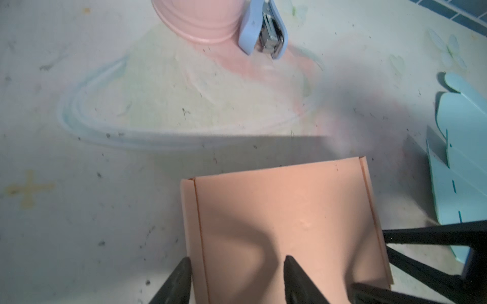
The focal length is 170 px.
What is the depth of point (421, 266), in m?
0.138
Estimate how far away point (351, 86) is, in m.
0.234
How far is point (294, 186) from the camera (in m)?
0.118
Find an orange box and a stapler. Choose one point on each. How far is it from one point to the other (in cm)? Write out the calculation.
Orange box: pixel (259, 215), depth ≈ 10.4 cm
Stapler: pixel (262, 26), depth ≈ 18.1 cm
Gap in the image plane ≈ 16.8 cm
Depth gap = 18.1 - 10.4 = 7.7 cm
Straight-line distance = √(gap in the image plane² + depth gap²) = √(16.8² + 7.7²) = 18.5 cm
